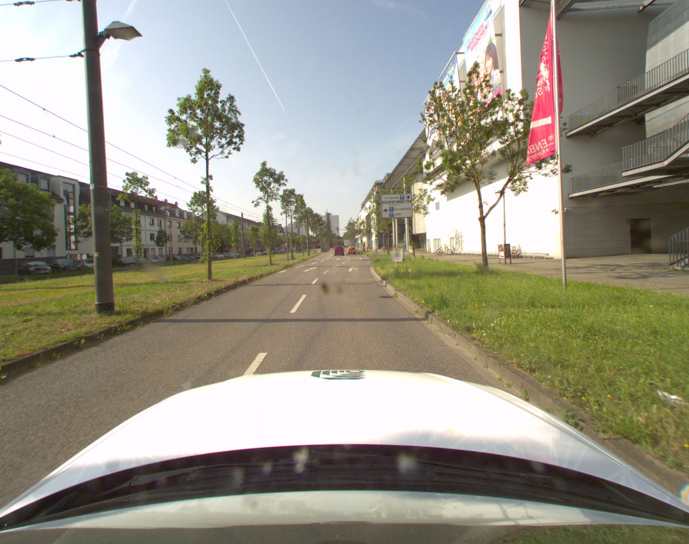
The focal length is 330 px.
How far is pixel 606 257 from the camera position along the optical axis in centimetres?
2097

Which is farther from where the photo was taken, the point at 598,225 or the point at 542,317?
the point at 598,225

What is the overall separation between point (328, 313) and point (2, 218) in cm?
3811

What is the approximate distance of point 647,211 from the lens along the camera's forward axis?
2197 centimetres

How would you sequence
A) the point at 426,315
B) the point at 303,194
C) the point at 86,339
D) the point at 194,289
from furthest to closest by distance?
the point at 303,194, the point at 194,289, the point at 426,315, the point at 86,339

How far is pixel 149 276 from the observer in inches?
744

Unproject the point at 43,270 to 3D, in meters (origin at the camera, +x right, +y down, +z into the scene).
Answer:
(-27.27, -0.11, 28.43)

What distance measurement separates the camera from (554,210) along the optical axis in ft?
72.8

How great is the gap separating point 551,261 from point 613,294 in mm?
14187

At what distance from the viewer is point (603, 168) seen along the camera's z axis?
70.9 feet

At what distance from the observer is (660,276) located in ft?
37.9

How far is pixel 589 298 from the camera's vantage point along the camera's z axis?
6.88 m

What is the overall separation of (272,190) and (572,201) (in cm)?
2213

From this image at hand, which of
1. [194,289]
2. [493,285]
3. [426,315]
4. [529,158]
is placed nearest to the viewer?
[426,315]

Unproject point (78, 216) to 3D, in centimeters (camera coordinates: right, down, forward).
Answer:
(-3202, -654, 3742)

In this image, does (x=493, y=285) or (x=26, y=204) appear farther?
(x=26, y=204)

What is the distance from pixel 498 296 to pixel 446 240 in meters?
38.9

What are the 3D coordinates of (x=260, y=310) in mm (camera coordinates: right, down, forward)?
(-2121, 929, 8072)

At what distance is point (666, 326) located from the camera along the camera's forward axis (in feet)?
16.2

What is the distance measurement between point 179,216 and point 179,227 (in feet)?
12.5

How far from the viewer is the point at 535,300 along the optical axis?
7439 millimetres

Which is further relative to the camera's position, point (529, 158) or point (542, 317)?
point (529, 158)

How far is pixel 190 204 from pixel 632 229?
135 ft
